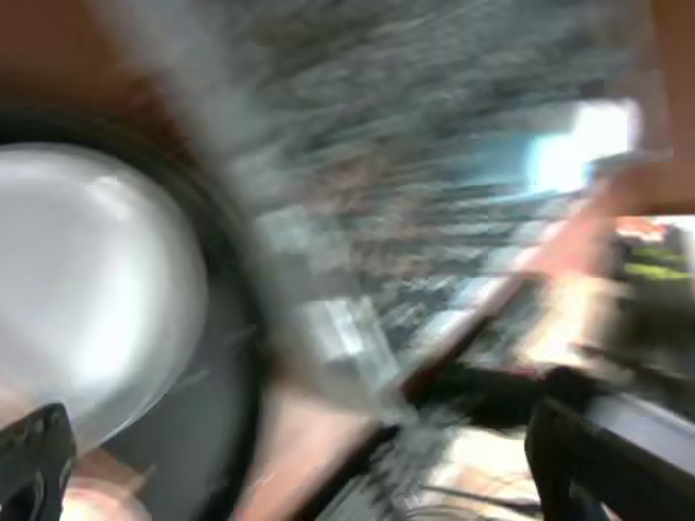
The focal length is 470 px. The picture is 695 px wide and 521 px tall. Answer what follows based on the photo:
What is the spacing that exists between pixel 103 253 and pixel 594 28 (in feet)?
1.911

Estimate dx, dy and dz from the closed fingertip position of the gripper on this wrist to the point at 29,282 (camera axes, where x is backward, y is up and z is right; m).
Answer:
(-0.179, 0.020, -0.188)

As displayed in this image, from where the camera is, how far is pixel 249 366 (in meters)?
0.369

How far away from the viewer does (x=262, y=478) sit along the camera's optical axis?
0.387 m

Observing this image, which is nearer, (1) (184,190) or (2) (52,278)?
(2) (52,278)

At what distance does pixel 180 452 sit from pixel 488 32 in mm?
519

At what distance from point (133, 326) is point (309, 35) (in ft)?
0.885

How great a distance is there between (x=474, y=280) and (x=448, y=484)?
0.215 meters

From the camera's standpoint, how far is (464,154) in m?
0.507

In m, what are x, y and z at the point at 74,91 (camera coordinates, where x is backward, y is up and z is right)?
(-0.290, 0.110, -0.178)

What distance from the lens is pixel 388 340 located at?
44.9cm

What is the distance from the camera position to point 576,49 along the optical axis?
582mm

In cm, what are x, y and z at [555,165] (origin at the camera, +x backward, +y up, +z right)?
(-44.8, 8.7, 18.9)

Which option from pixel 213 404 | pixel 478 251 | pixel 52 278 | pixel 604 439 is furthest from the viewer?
pixel 478 251

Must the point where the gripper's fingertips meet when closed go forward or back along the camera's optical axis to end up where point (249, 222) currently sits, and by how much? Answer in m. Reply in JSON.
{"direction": "forward", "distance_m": 0.246}

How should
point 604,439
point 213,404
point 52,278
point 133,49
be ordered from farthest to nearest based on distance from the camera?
point 213,404 → point 133,49 → point 52,278 → point 604,439

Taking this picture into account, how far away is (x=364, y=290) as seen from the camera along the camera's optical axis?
44.2 centimetres

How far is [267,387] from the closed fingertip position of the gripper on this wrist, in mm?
299

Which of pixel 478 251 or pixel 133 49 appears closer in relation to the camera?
pixel 133 49

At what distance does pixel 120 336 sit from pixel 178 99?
175 mm

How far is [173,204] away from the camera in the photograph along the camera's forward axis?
32.6cm

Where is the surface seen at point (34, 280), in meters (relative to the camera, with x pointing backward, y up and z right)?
(-0.276, -0.012, -0.196)

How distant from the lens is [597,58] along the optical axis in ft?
1.895

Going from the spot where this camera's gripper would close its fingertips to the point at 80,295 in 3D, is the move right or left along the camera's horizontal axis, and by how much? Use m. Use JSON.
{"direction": "left", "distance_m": 0.165}

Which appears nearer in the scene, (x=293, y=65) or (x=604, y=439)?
(x=604, y=439)

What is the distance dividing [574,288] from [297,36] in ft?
1.705

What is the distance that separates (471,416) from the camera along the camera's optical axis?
0.507m
